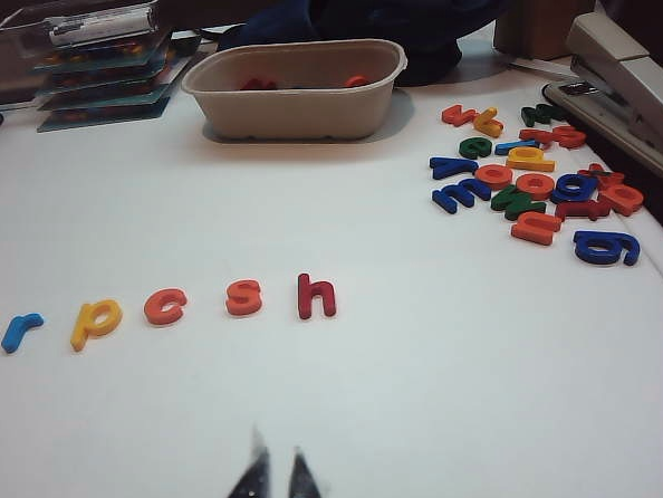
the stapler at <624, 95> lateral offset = Right 211 mm
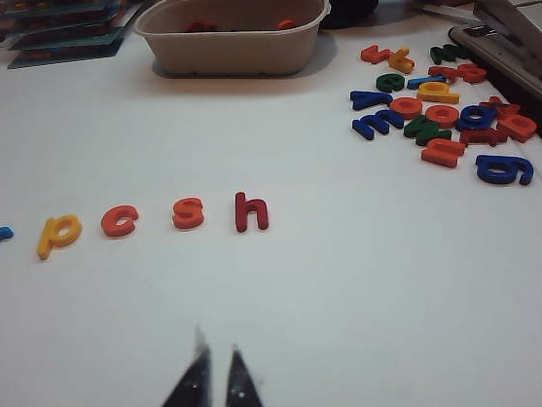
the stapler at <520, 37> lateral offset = Right 211 mm
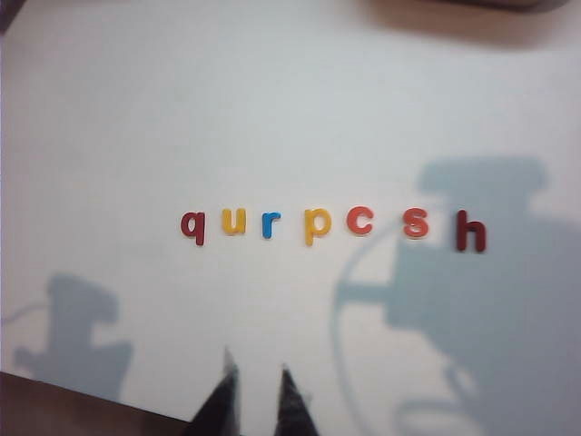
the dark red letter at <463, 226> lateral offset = Right 137 mm
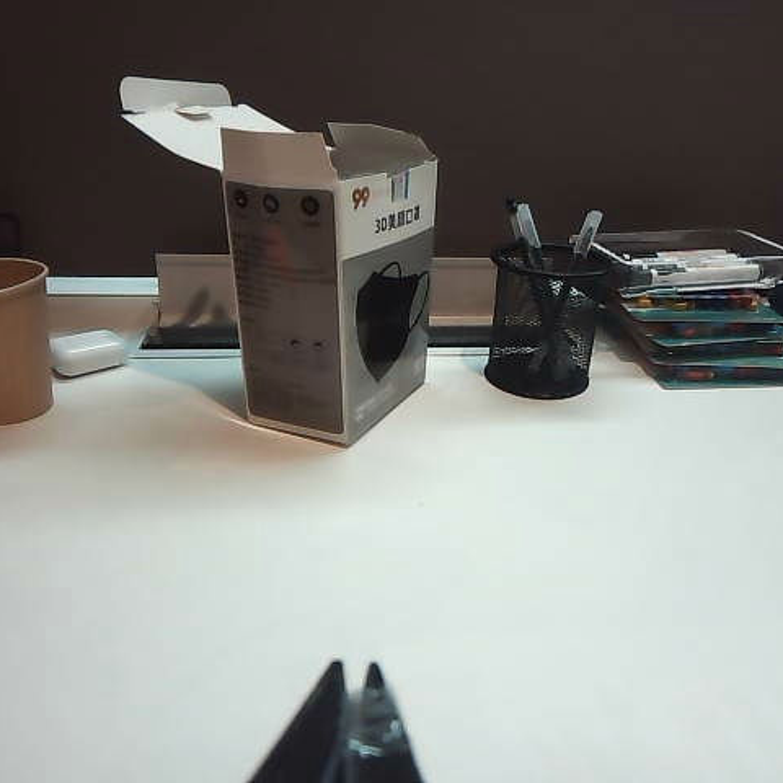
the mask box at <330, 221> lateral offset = Left 48 mm
